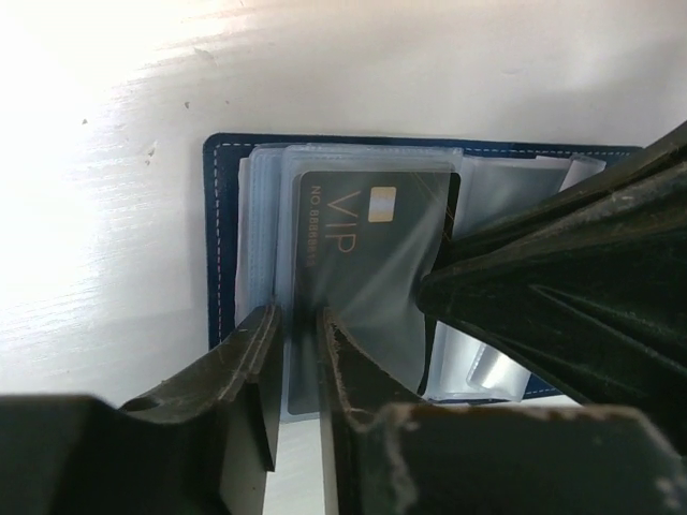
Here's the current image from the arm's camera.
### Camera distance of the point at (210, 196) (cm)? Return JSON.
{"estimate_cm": 13.9}

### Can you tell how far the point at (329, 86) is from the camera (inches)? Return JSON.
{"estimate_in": 5.5}

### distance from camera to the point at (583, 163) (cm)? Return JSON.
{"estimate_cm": 17.5}

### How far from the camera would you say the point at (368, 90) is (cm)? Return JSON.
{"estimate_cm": 14.4}

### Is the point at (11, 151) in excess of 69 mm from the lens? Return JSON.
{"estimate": true}

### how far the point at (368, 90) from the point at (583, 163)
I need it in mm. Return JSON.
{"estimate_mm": 87}

